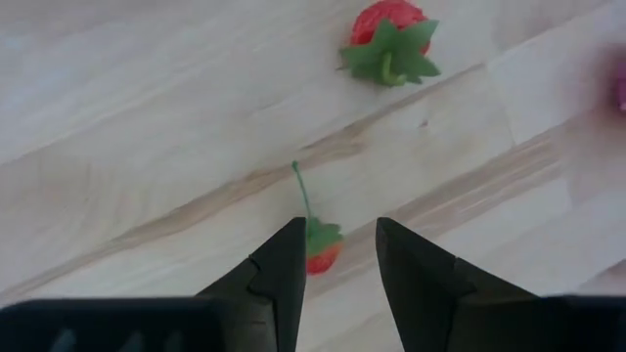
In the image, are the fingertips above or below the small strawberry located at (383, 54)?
below
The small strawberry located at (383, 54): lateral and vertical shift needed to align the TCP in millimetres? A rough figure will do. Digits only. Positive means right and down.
[16, -59]
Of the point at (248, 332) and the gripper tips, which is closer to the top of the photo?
the gripper tips
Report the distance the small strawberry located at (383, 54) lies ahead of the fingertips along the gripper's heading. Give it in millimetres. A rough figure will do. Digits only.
35
